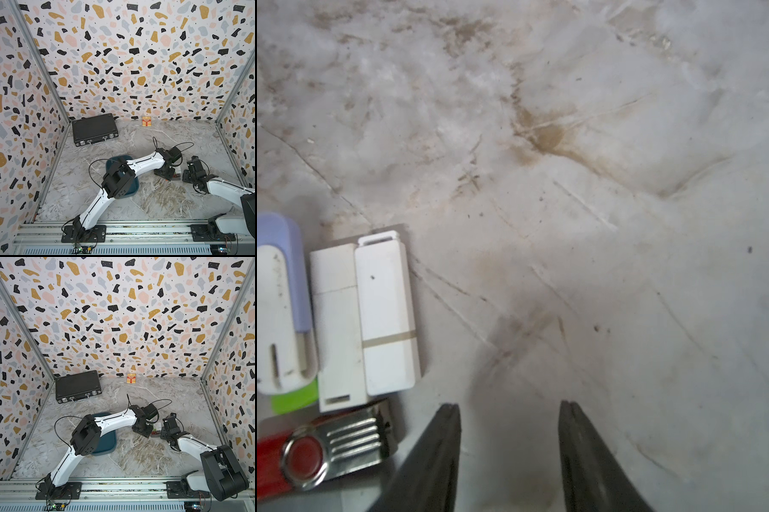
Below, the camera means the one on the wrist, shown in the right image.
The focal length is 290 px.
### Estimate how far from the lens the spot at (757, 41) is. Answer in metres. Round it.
Around 0.12 metres.

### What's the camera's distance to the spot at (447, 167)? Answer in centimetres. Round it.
About 12 centimetres from the camera.

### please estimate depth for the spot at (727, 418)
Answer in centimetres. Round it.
Roughly 10 centimetres from the viewpoint.

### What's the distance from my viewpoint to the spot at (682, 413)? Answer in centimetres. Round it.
Depth: 10 centimetres.

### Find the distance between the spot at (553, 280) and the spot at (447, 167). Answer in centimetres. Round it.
The distance is about 6 centimetres.

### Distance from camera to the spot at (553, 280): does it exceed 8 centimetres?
yes

